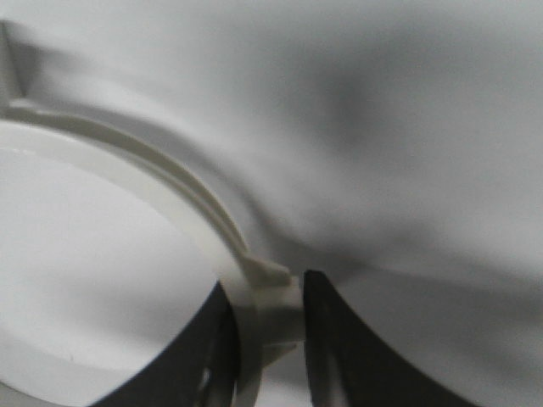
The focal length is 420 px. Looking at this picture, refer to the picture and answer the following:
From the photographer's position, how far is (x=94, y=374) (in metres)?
0.14

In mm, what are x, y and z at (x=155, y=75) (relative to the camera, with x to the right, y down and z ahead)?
(-29, -31, 109)

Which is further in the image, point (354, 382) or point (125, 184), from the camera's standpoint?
point (125, 184)

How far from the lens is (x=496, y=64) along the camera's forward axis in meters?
0.11

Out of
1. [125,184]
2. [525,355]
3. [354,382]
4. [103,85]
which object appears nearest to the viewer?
[354,382]

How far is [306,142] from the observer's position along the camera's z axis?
0.12 m

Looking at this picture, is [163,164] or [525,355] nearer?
[163,164]

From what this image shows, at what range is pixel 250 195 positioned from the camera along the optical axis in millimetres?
119

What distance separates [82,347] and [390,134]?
118mm

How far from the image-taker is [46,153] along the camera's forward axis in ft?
0.29

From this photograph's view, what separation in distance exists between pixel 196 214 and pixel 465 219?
0.08 metres

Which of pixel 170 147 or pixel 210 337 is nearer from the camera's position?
pixel 210 337

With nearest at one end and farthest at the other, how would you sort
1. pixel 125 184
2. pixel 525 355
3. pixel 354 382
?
pixel 354 382 → pixel 125 184 → pixel 525 355

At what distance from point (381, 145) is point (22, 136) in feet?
0.28

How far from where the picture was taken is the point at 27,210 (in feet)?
0.40

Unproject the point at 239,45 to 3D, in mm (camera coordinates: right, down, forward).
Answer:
(-7, -38, 107)

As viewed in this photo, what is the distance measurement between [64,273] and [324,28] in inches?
4.09

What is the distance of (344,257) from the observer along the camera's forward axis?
0.410 feet

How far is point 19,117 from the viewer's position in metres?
0.09

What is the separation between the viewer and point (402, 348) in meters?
0.13

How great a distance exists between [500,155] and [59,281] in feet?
0.44

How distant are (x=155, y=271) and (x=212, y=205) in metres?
0.04

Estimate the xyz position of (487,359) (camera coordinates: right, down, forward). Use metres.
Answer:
(0.070, 0.053, 0.135)
